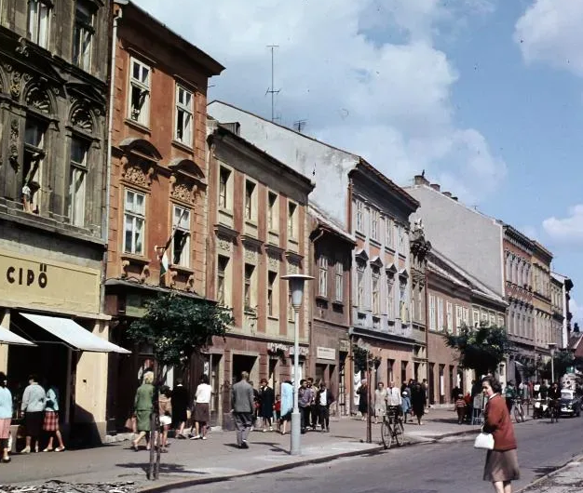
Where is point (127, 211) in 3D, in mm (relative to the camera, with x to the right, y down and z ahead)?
(-4351, -925, 25857)

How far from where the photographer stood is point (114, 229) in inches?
991

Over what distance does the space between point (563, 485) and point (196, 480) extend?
5.92 meters

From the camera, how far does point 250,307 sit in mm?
33626

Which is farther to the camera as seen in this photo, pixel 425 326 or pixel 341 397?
pixel 425 326

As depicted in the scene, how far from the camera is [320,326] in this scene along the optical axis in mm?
39427

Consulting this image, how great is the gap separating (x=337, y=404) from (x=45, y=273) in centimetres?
2092

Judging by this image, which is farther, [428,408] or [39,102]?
[428,408]

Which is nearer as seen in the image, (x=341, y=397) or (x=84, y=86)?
(x=84, y=86)

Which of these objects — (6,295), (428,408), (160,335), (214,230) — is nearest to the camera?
(6,295)

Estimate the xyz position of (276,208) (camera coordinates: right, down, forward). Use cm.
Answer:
(-56, -139, 3590)

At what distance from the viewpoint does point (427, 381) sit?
54601 mm

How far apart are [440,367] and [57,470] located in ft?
140

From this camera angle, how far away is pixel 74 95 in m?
23.7

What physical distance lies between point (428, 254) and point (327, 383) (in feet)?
65.0

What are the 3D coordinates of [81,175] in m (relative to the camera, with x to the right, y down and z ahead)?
(-5.21, -1.77, 24.25)

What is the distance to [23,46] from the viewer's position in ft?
70.5

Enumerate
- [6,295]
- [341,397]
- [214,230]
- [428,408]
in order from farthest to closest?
[428,408] → [341,397] → [214,230] → [6,295]

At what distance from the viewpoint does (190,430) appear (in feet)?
89.4

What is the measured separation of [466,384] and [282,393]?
34.7m

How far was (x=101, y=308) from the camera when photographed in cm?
2448

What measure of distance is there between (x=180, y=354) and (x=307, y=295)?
14.2m

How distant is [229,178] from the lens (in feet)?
105
